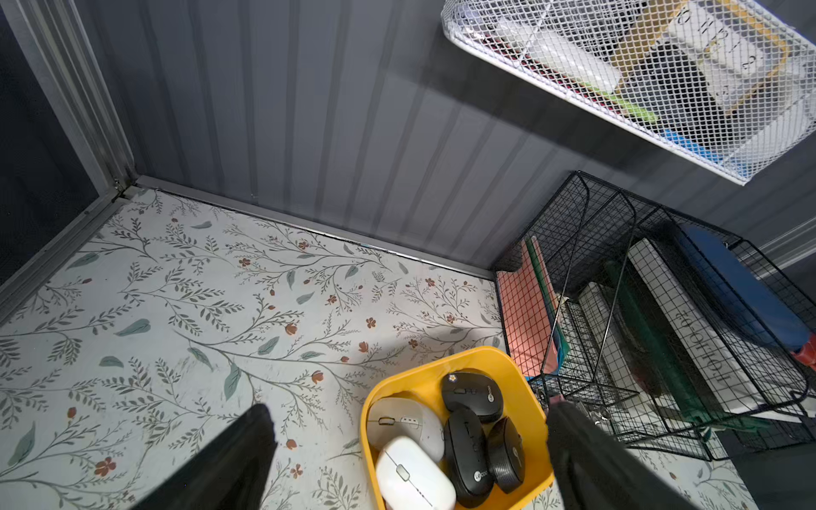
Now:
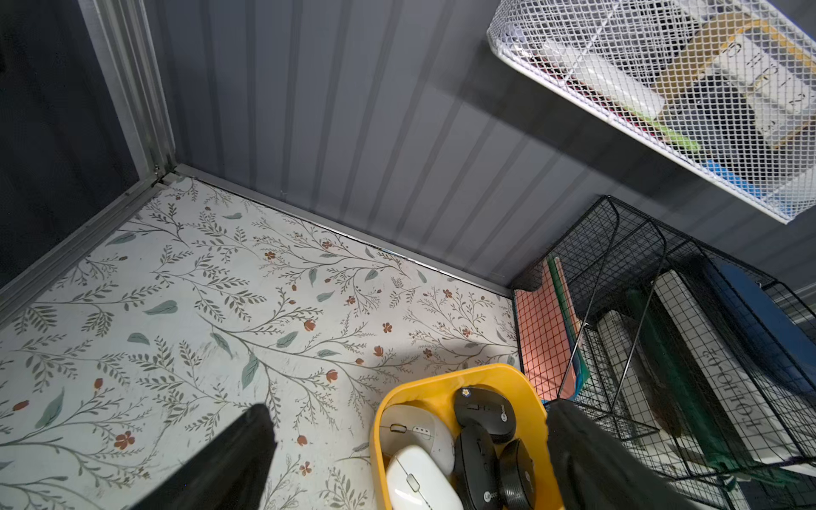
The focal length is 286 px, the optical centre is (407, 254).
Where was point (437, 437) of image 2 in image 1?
[426, 424]
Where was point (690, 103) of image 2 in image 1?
[644, 75]
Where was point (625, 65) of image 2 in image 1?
[577, 41]
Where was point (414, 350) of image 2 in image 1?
[399, 342]
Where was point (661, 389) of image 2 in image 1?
[639, 353]
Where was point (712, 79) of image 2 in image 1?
[662, 49]
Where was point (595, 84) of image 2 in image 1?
[550, 62]
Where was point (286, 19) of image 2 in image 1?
[233, 14]
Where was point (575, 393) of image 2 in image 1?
[559, 366]
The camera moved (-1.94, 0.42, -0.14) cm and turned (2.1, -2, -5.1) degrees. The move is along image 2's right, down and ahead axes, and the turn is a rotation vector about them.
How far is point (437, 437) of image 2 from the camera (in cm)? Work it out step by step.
In image 1: (426, 424)
Lens distortion: small, but non-square pixels can throw off triangulation
Depth by eye ≈ 33.8 cm
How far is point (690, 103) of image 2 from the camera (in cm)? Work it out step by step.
In image 1: (644, 75)
Lens distortion: small, but non-square pixels can throw off triangulation
Depth by eye ≈ 26.6 cm
